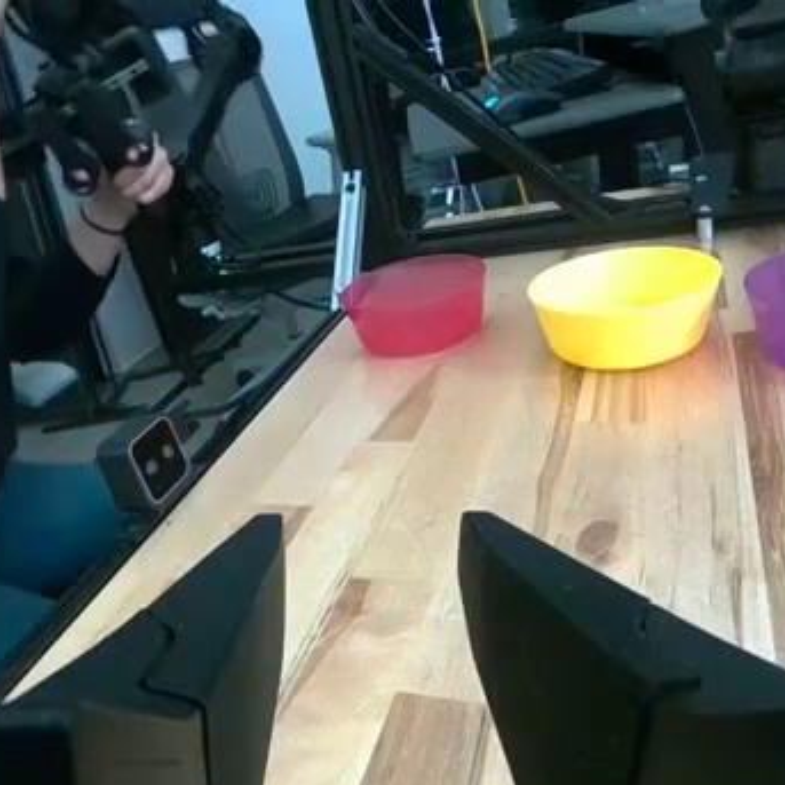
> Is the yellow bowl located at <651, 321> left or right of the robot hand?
Right
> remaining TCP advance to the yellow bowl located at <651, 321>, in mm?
345 mm
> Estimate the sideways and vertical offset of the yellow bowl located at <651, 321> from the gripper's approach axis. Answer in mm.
194 mm right, 48 mm down
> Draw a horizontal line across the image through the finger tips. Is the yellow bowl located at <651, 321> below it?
No
